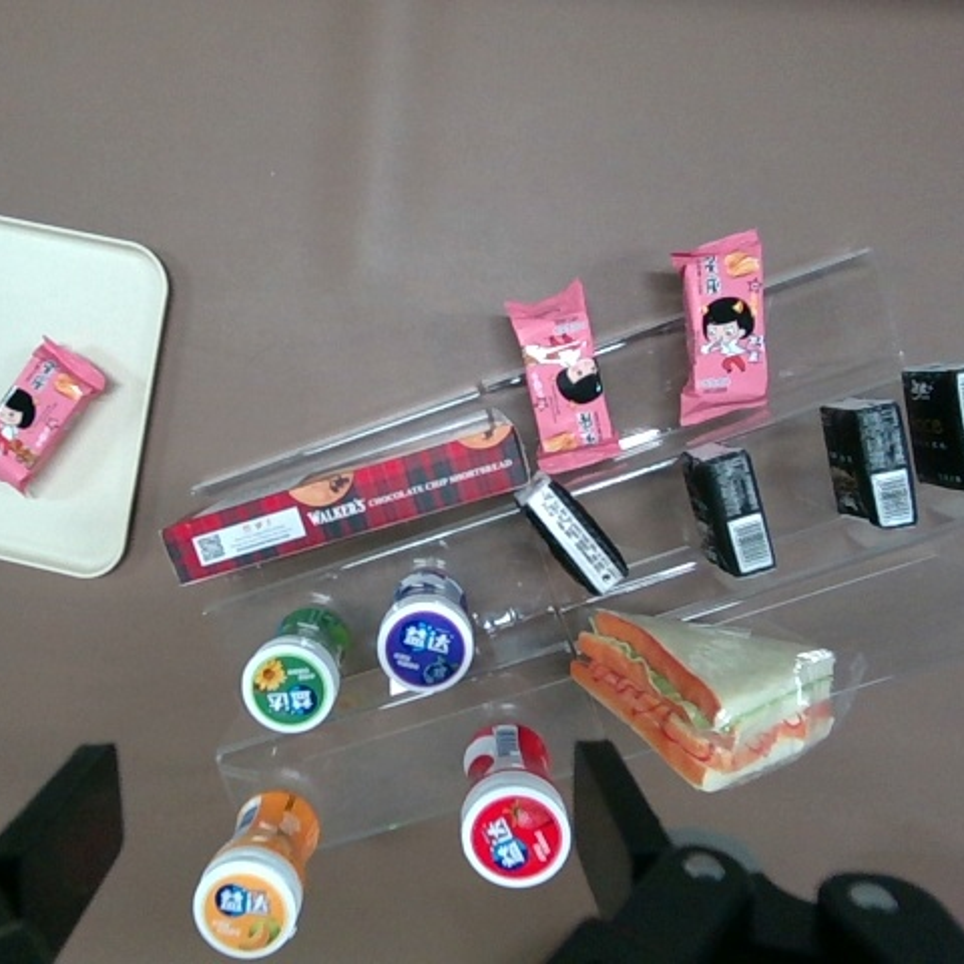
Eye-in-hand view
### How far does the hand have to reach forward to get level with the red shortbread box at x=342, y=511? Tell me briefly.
342 mm.

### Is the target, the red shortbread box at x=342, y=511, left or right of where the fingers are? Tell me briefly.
Left, I think.

